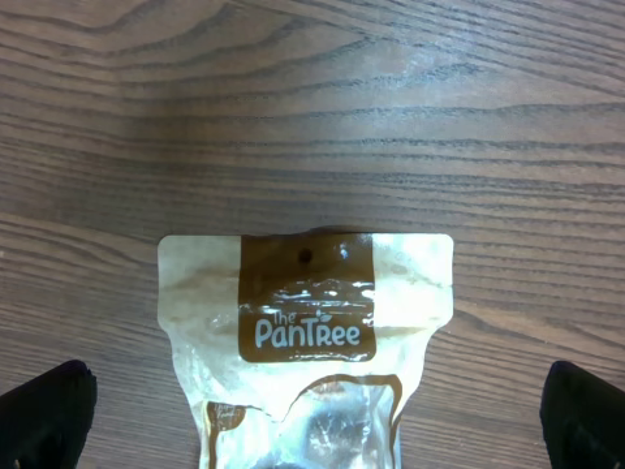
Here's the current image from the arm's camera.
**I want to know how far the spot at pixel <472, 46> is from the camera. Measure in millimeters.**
198

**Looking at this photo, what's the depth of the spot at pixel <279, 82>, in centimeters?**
20.3

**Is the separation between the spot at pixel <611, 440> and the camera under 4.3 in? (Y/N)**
Y

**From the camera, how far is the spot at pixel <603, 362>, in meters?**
0.251

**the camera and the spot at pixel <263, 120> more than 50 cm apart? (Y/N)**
N

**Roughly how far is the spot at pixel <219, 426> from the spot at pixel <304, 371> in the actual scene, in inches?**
2.9

